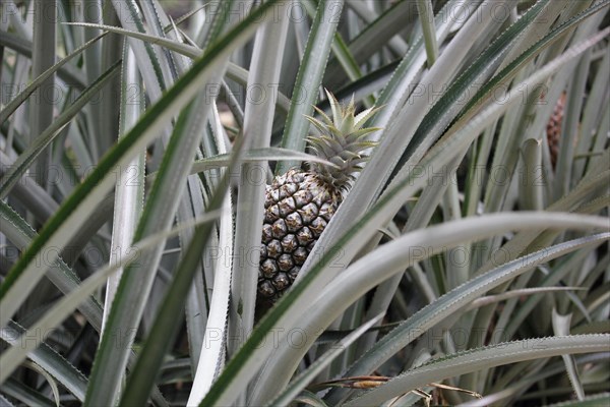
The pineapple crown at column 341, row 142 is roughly 11.5 centimetres across.
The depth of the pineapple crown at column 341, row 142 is 121.8 centimetres.
